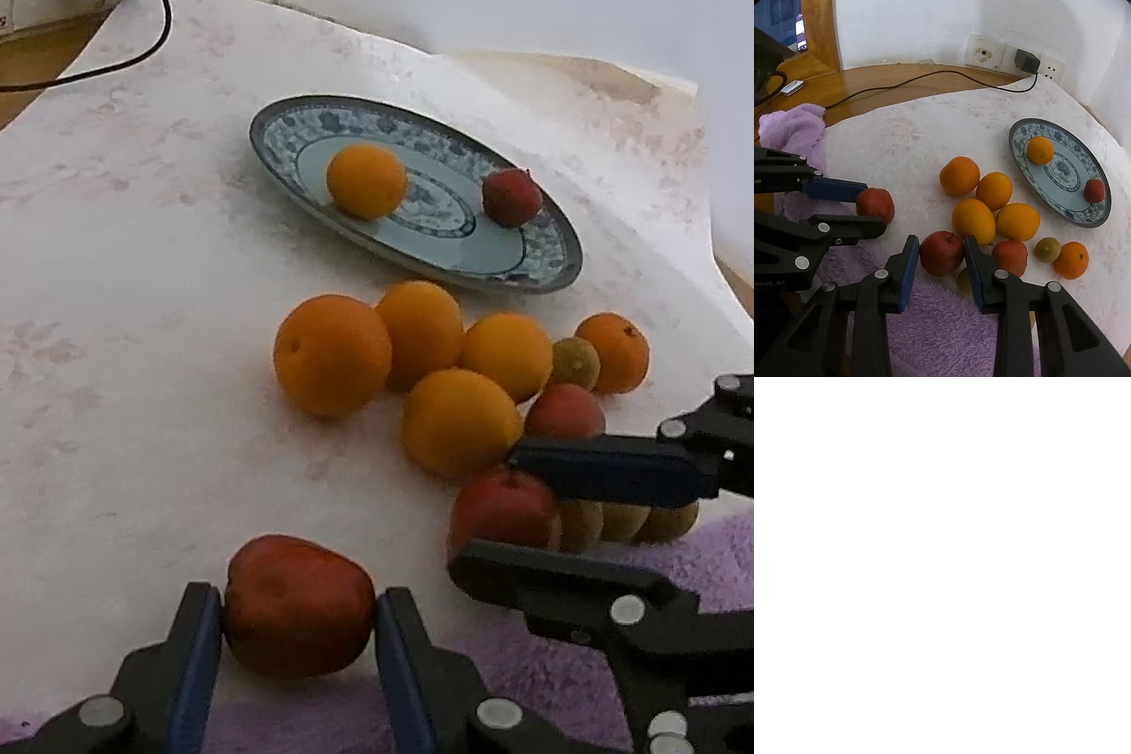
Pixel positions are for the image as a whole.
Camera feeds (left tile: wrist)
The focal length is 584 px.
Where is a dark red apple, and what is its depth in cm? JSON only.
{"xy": [299, 603], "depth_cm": 11.1}
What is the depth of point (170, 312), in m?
0.19
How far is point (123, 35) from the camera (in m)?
0.31
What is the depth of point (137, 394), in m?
0.17
